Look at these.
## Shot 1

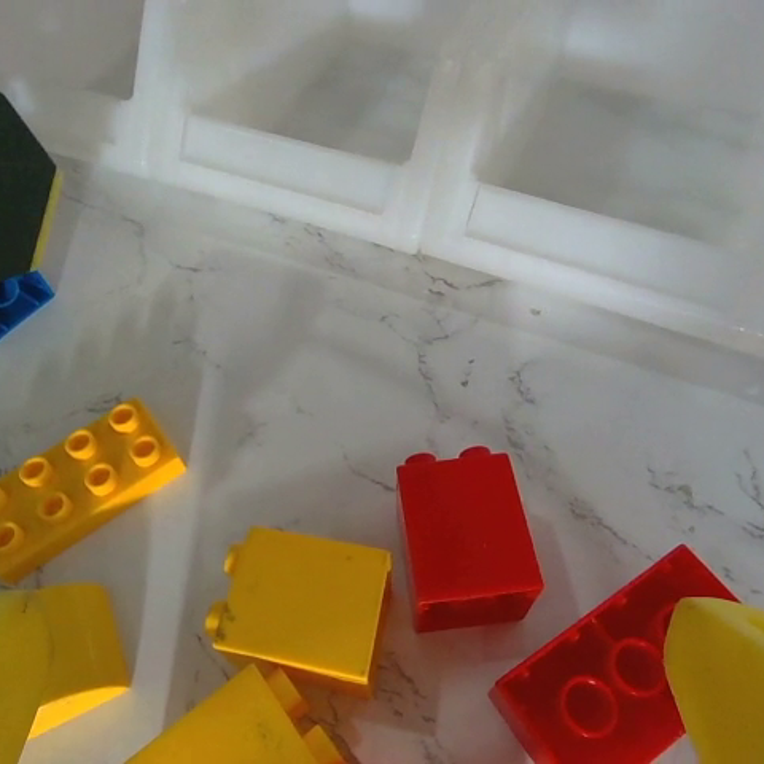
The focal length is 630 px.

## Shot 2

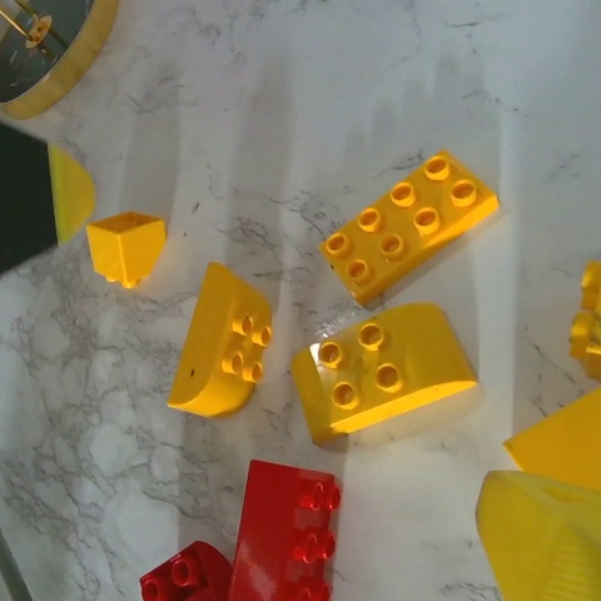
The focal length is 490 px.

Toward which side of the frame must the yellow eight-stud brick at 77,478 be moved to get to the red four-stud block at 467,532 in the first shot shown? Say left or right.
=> Right.
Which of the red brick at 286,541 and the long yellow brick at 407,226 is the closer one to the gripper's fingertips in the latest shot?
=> The red brick.
